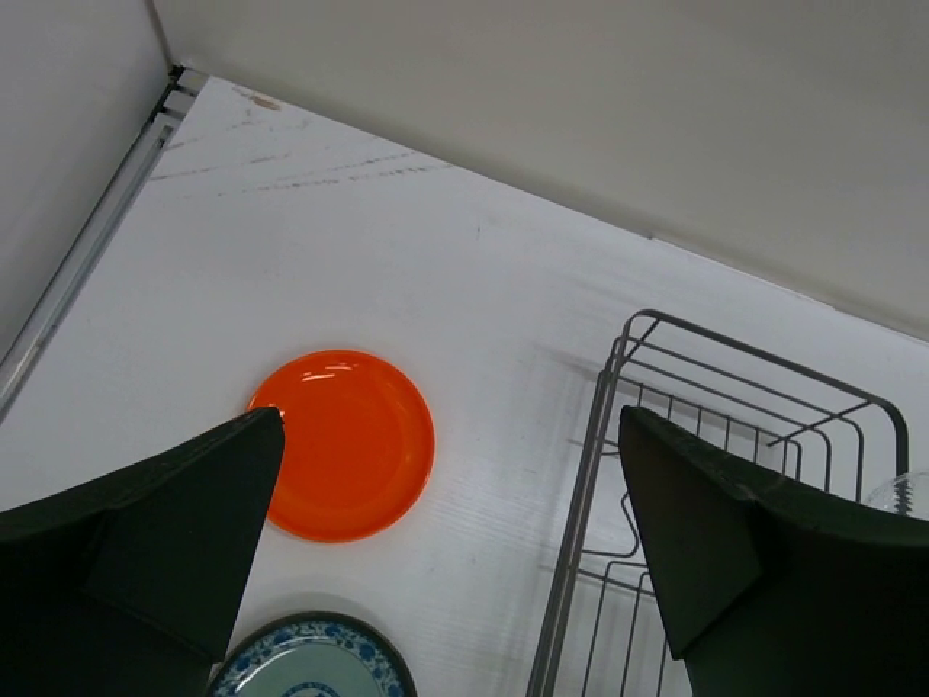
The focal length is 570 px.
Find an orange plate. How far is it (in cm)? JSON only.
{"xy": [359, 442], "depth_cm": 46.2}
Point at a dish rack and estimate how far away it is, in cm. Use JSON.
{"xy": [775, 413], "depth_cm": 56.1}
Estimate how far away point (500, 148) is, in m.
0.548
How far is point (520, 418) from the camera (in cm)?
50.2
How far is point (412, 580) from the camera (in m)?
0.440
